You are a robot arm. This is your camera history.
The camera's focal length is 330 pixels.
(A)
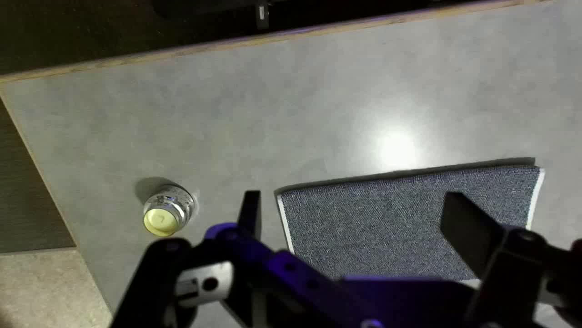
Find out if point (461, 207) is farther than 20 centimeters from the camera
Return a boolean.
false
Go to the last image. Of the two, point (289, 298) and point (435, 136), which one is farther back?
point (435, 136)
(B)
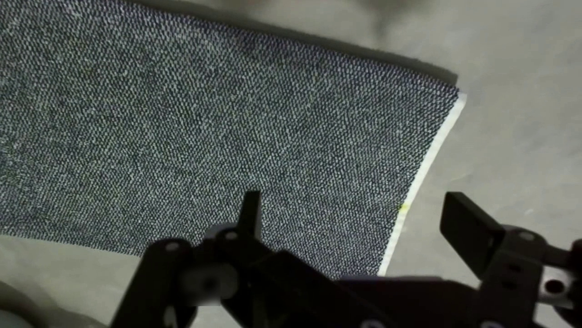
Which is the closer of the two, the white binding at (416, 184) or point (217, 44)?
point (217, 44)
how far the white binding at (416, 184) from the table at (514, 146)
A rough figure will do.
9 centimeters
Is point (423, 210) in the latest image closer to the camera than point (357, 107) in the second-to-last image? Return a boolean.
true
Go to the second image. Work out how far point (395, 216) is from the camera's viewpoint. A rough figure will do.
32 centimeters
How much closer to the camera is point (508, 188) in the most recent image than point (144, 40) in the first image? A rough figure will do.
93 centimeters
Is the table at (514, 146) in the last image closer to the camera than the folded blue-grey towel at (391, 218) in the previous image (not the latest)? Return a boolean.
true
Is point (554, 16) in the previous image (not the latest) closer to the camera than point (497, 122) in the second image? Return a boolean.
false
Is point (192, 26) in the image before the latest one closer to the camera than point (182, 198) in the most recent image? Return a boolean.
false
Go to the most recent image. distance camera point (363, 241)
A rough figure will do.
34 centimeters
